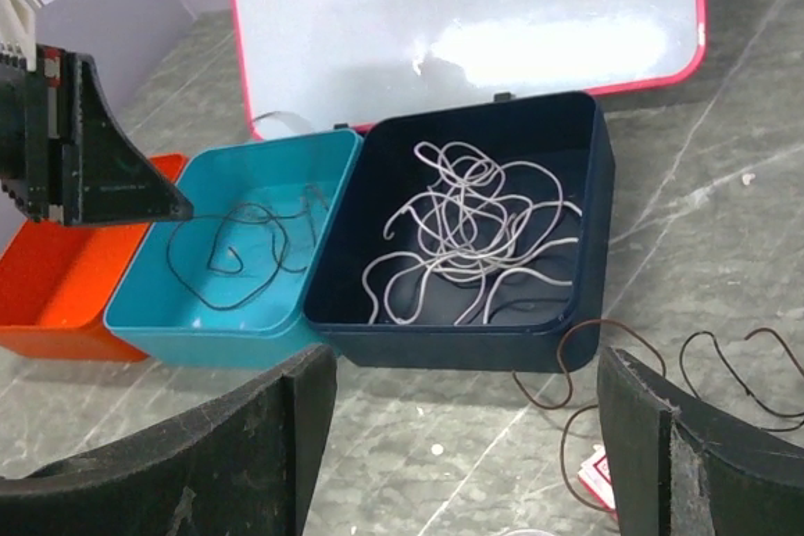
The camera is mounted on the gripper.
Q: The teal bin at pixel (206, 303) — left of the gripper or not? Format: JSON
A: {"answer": true}
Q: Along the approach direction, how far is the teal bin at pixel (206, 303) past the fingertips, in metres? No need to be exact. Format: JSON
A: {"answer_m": 0.23}
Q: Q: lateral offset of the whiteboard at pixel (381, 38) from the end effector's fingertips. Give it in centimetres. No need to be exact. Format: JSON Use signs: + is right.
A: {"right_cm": -9}
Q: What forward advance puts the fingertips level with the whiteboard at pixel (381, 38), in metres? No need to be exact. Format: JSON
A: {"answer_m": 0.40}
